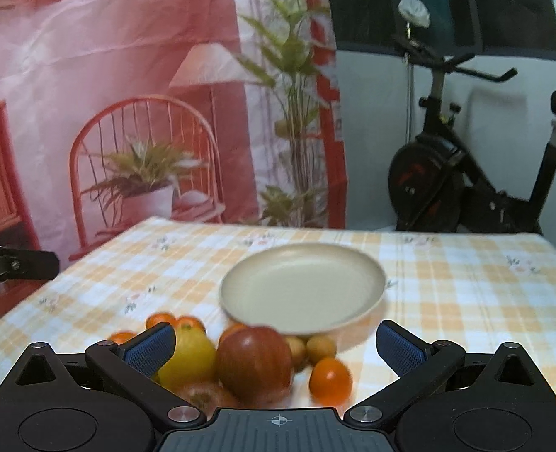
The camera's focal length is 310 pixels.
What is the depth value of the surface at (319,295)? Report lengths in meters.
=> 0.360
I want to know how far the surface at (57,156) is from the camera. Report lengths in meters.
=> 0.592
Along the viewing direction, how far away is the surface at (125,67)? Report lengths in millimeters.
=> 631
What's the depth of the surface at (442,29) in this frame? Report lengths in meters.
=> 1.340
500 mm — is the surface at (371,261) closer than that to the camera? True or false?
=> True.
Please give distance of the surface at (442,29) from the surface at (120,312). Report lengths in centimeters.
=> 197.6
